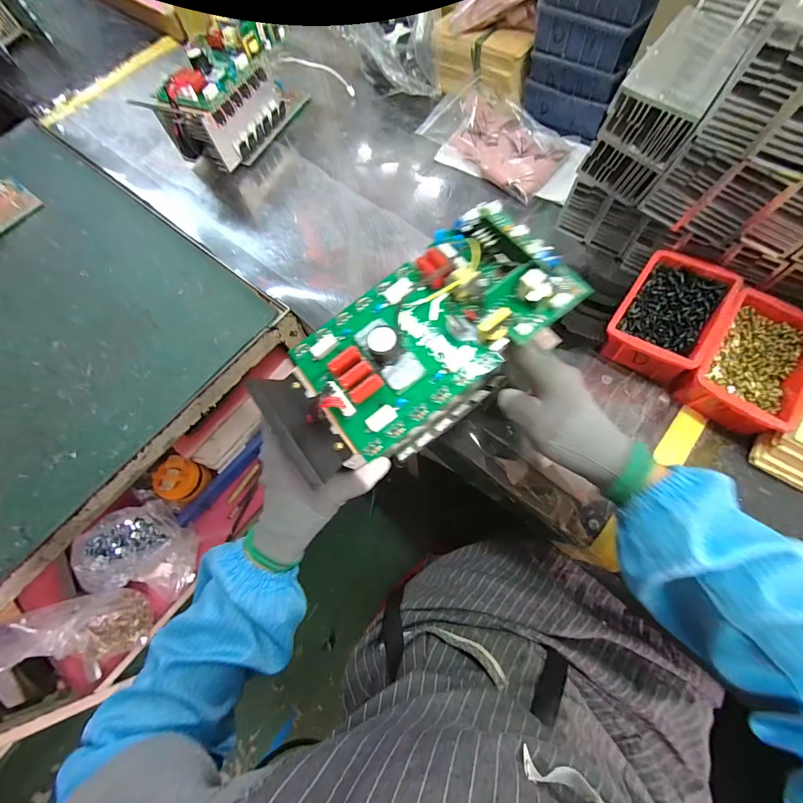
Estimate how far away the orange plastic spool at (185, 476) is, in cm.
76.6
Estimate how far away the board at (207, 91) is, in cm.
59.6
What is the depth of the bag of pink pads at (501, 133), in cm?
58.6
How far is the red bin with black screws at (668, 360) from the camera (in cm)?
43.9
